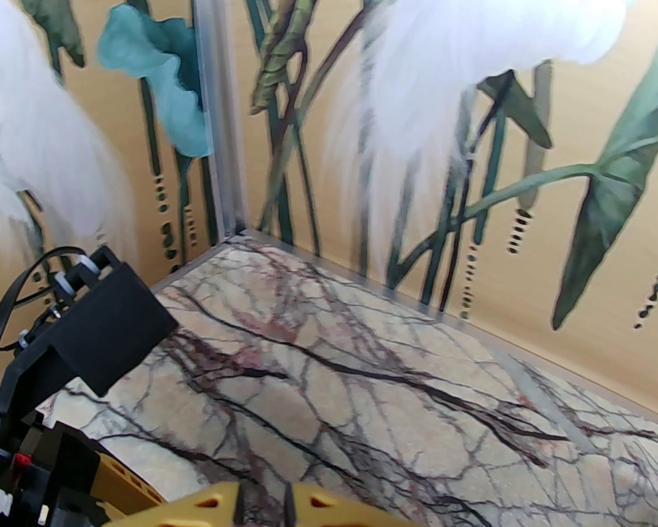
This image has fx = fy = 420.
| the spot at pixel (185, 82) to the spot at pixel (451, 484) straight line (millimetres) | 588 |
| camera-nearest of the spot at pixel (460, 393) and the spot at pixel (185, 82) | spot at pixel (460, 393) |
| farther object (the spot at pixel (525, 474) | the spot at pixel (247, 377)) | spot at pixel (247, 377) |
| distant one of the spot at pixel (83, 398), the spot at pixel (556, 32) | spot at pixel (83, 398) |
